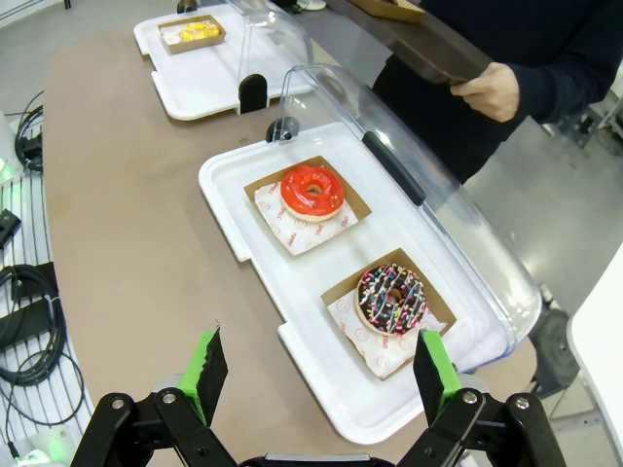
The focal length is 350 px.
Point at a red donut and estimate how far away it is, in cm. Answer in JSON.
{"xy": [312, 190], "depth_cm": 50.8}
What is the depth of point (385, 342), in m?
0.422
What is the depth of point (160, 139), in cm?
55.5
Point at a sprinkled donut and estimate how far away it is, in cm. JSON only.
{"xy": [392, 304], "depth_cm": 42.8}
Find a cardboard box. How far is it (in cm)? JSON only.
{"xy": [178, 48], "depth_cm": 67.3}
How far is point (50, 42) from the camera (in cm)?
188.0
